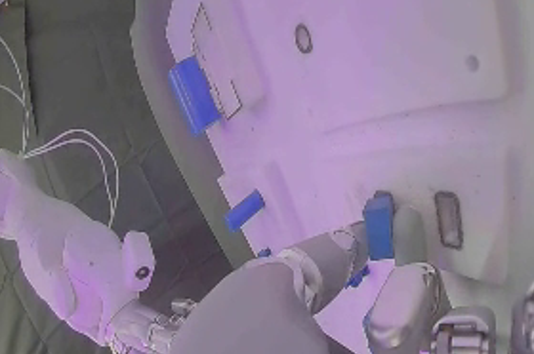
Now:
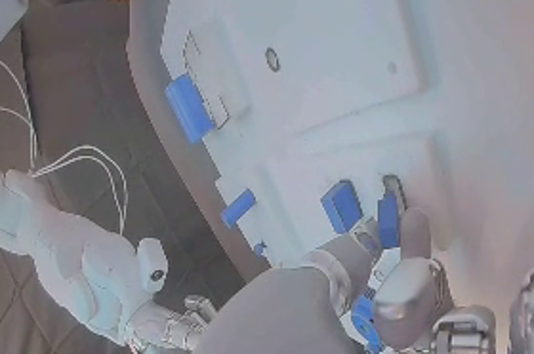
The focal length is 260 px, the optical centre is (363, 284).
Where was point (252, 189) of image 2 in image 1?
[261, 191]
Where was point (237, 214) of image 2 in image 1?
[242, 217]
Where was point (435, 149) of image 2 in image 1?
[509, 169]
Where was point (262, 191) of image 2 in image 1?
[273, 193]
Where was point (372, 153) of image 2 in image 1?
[427, 163]
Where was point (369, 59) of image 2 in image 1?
[440, 48]
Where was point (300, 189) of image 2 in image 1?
[320, 196]
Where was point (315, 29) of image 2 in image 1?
[369, 3]
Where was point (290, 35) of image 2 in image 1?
[332, 8]
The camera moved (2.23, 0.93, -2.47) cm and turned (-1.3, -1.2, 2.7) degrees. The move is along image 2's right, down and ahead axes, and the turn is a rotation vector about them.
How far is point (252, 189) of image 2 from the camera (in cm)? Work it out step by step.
In image 1: (261, 191)
Lens distortion: too large to triangulate
Depth by eye ≈ 24.4 cm
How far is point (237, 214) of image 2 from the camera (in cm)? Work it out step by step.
In image 1: (242, 217)
Lens distortion: too large to triangulate
Depth by eye ≈ 24.0 cm
